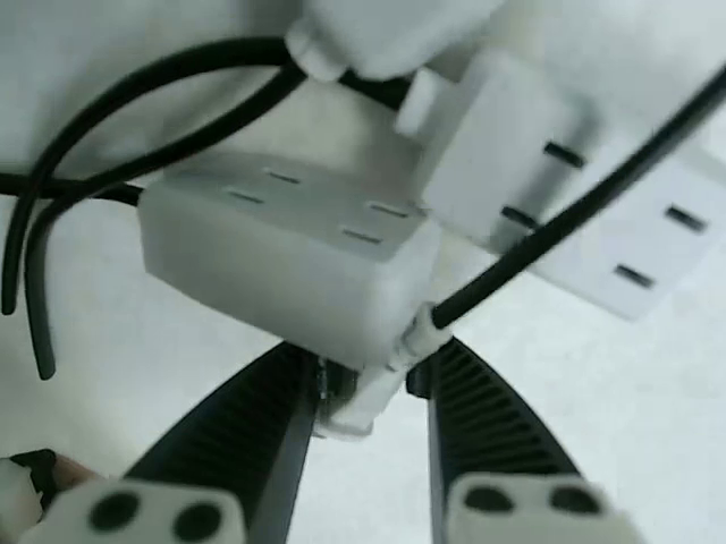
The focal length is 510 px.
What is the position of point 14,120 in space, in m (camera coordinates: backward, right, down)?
(-0.107, -0.075, -0.032)

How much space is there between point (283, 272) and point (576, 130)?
50 mm

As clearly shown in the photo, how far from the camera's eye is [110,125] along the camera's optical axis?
10.6 centimetres

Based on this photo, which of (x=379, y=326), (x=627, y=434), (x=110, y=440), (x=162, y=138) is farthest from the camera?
(x=110, y=440)

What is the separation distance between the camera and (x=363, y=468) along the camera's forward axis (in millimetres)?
154

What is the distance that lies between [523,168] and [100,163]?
8.8cm

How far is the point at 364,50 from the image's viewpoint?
0.222 feet

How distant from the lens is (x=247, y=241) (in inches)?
3.21

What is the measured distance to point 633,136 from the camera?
76 mm

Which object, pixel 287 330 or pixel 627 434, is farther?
pixel 627 434

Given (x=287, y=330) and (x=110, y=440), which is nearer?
(x=287, y=330)

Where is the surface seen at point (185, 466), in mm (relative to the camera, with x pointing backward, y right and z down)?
(-84, -31, 32)

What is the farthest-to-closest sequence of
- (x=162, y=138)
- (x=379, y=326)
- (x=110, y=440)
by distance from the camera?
(x=110, y=440) → (x=162, y=138) → (x=379, y=326)

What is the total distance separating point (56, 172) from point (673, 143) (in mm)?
118

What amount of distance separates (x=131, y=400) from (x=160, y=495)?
0.277 feet

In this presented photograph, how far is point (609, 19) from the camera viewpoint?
0.087 m

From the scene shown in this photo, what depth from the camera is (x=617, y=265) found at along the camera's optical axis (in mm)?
87

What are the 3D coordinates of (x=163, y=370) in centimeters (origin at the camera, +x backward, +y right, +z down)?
(-14.1, -5.7, 2.7)

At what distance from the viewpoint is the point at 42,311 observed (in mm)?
131

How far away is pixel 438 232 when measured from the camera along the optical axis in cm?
9.8

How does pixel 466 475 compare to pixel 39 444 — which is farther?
pixel 39 444

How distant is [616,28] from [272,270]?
2.80 inches

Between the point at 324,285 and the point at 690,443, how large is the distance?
0.379 ft
